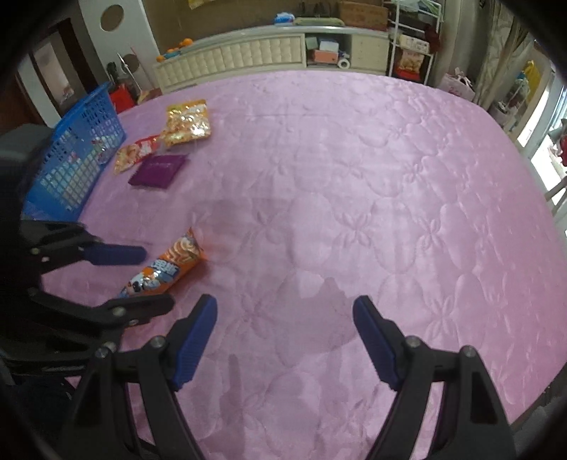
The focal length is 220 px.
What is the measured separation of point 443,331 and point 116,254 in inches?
10.17

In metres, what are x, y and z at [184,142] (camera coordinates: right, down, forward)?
(-0.127, -0.124, 0.231)

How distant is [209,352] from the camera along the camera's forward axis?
13.6 cm

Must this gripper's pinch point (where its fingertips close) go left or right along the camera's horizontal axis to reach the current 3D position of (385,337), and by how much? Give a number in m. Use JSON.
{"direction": "right", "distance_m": 0.039}

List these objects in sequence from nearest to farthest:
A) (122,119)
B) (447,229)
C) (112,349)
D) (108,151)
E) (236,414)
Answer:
(112,349) → (236,414) → (447,229) → (108,151) → (122,119)

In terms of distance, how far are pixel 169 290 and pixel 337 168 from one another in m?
0.19

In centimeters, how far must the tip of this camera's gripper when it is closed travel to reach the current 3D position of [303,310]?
2.3

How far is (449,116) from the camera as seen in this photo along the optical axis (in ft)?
0.81

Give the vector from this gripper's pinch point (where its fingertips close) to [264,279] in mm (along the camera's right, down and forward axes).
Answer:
(-16, -8, 29)

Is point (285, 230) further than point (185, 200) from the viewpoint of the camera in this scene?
No

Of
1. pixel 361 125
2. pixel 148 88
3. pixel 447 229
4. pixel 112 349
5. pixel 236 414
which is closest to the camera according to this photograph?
pixel 112 349

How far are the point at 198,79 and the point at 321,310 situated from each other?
1.75m

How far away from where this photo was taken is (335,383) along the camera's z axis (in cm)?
12.0

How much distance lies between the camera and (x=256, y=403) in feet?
0.39

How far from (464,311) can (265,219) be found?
0.19 meters

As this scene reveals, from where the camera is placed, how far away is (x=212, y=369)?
13.0 cm

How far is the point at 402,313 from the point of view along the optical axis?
135 mm

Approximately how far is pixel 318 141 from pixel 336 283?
16.0 centimetres

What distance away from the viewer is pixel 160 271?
0.465 ft

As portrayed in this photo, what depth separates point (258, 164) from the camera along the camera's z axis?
0.21m

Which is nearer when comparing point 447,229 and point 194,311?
point 194,311

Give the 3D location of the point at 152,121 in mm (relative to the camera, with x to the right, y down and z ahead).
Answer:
(-255, -228, 312)

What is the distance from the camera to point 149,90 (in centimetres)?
138.5

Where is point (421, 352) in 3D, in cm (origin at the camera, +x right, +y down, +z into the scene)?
(5.1, 4.2, 6.1)

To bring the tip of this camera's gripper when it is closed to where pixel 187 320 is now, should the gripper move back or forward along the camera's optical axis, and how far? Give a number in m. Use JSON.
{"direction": "back", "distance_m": 0.044}

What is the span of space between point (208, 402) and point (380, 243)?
18.0 centimetres

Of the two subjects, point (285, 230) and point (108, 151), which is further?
point (108, 151)
